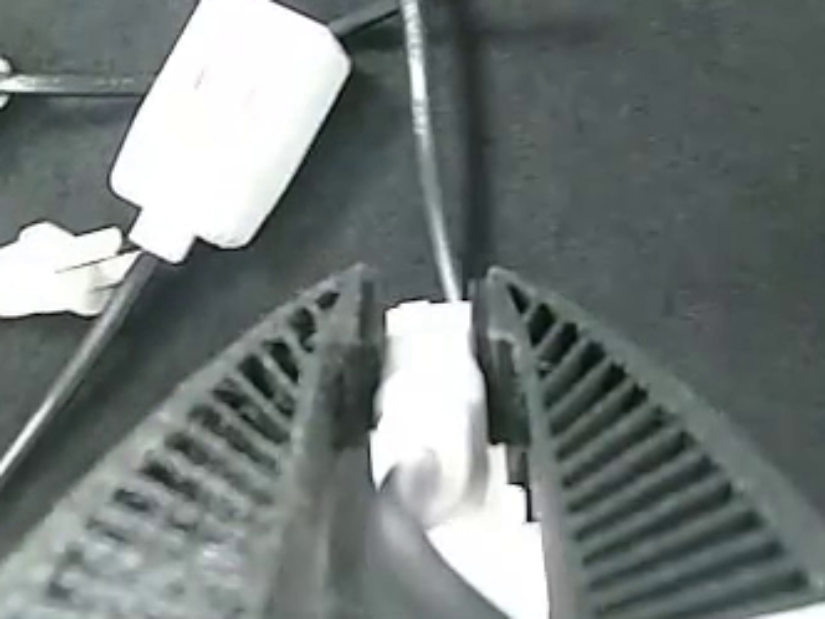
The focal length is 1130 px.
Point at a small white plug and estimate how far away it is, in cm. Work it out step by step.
Location: (55, 272)
Edges: (19, 238), (22, 317)
Span in pixels = √((22 - 19)² + (317 - 238)²) = 79 px
Actual span ≈ 1.7 cm
Distance = focal length · actual span / span in pixels = 1130 · 1.7 / 79 = 24.3 cm
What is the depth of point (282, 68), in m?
0.226
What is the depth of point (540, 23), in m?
0.246
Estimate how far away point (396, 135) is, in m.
0.243
